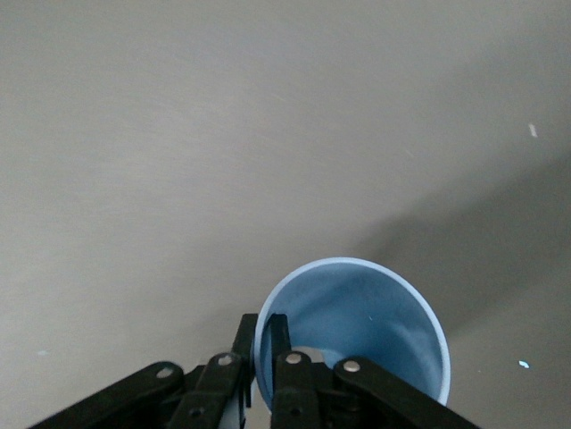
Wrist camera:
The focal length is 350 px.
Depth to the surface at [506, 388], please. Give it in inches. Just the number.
9.5
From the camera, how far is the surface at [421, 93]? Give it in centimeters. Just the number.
19.5
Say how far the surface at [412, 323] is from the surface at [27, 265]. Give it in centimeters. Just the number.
32.3
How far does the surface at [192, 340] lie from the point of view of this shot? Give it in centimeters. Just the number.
28.9
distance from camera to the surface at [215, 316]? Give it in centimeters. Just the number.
27.6
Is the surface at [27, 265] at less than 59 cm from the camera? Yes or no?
Yes
